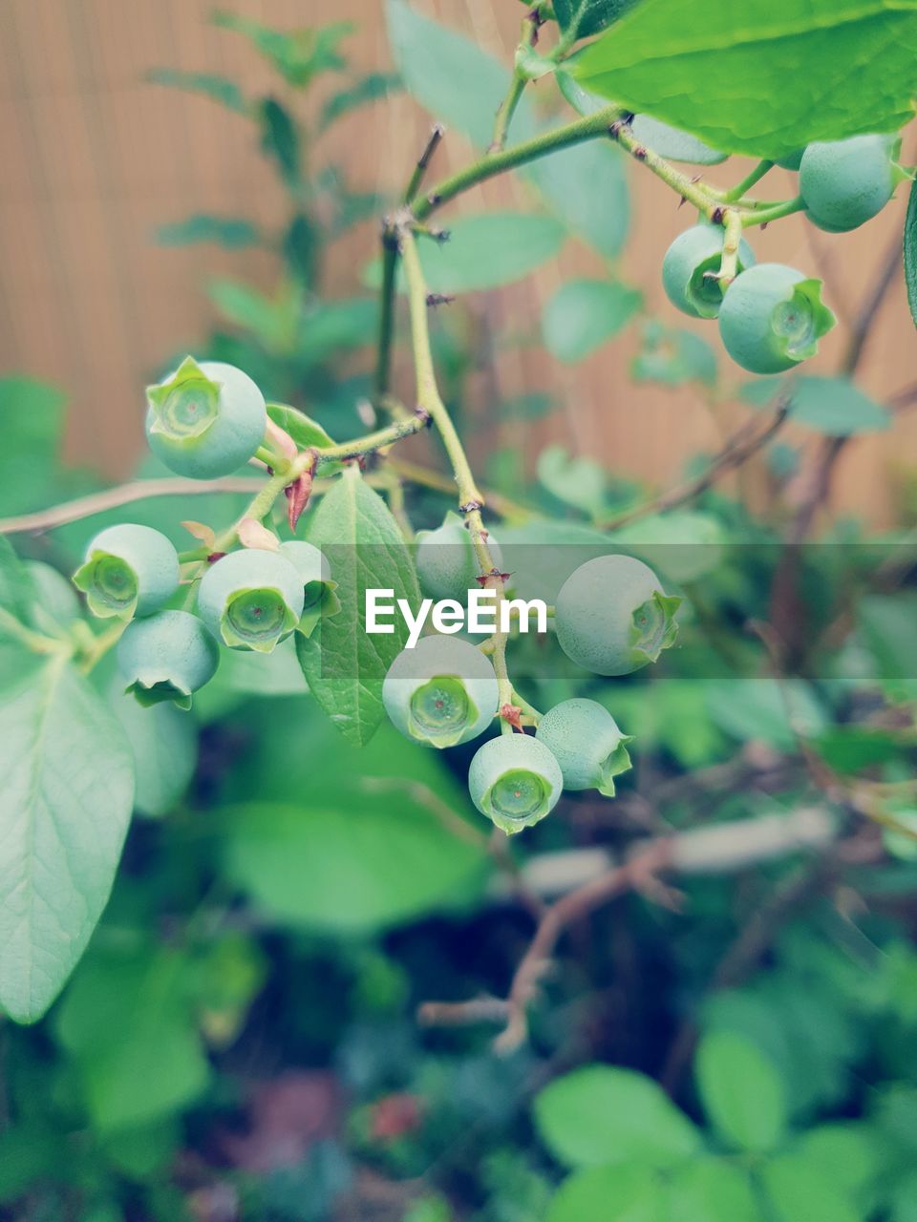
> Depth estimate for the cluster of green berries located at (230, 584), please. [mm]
~106 millimetres
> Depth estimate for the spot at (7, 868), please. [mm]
~124 millimetres
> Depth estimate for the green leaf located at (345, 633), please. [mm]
~118 millimetres
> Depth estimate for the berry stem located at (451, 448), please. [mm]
~118 millimetres
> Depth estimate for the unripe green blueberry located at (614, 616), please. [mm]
~110 millimetres
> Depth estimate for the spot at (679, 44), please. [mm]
~87 millimetres
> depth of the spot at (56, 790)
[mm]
~130 millimetres
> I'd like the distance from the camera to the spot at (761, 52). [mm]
~88 millimetres
